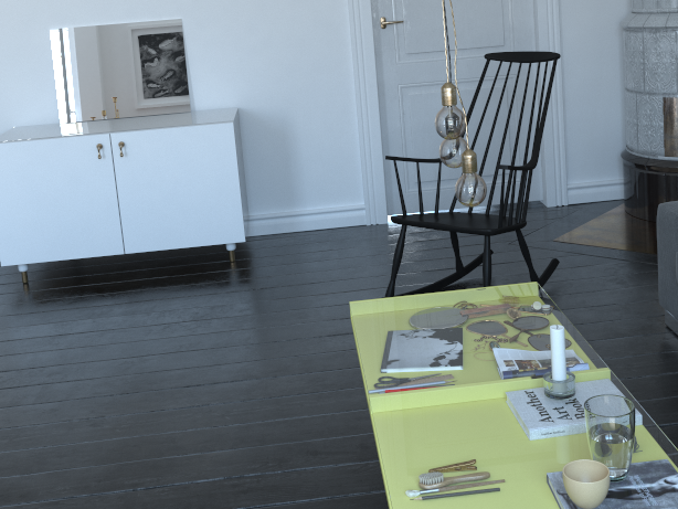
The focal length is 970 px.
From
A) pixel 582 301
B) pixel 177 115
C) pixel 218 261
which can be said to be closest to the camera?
pixel 582 301

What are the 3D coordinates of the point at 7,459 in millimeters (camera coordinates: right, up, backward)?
(-1032, -631, -3184)

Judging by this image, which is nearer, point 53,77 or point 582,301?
point 582,301

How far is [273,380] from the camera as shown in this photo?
3574 millimetres

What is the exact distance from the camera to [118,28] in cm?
516

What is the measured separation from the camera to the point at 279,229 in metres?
5.50

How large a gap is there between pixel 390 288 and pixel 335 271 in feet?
2.23

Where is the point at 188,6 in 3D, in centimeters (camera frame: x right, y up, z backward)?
(-81, 133, -515)

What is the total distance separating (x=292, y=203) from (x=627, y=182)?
185 centimetres

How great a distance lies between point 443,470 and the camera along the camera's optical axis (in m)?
10.1

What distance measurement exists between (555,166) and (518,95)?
0.46m

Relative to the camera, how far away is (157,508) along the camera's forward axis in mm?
2813

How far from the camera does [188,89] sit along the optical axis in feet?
17.2

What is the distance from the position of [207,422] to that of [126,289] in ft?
5.35

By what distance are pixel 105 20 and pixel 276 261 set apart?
1592 millimetres

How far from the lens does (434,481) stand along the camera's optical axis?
10042mm

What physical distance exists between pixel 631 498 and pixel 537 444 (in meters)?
1.20

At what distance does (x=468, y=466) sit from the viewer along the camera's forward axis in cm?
1021

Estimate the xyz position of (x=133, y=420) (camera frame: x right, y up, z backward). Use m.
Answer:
(-0.68, -0.54, -3.37)

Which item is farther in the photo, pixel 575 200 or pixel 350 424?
pixel 575 200

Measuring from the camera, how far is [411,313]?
32.7ft

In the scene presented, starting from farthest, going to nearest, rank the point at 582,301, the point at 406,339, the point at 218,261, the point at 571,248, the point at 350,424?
the point at 406,339 → the point at 218,261 → the point at 571,248 → the point at 582,301 → the point at 350,424
